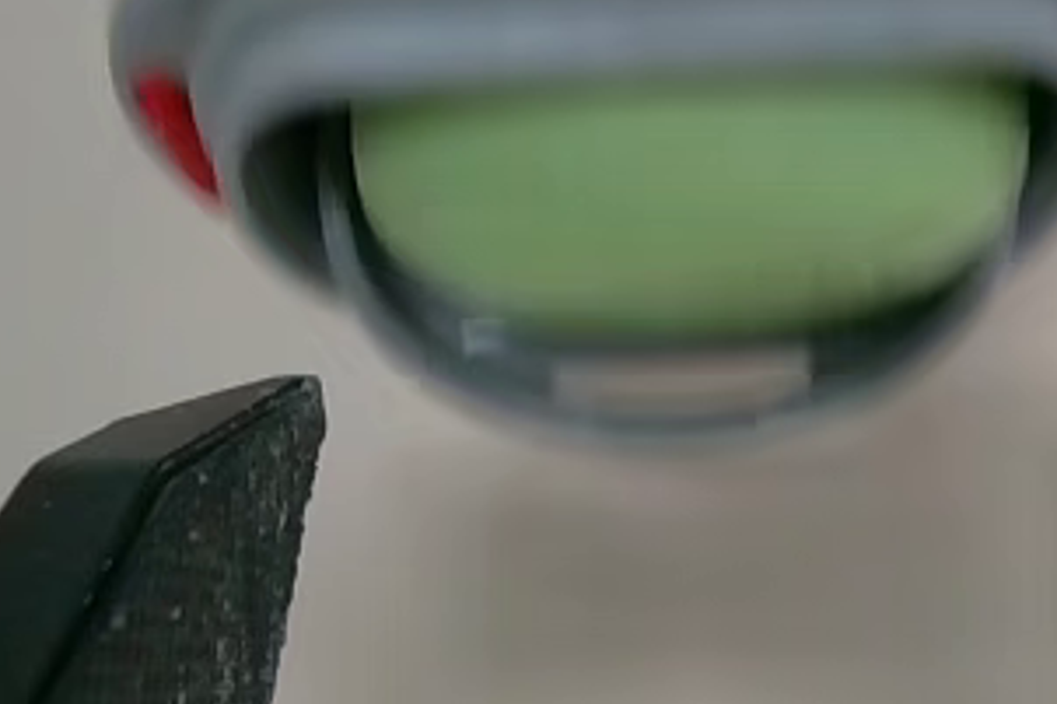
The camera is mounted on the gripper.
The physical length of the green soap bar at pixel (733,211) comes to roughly 0.042 metres.
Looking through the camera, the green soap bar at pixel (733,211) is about 0.088 metres away.
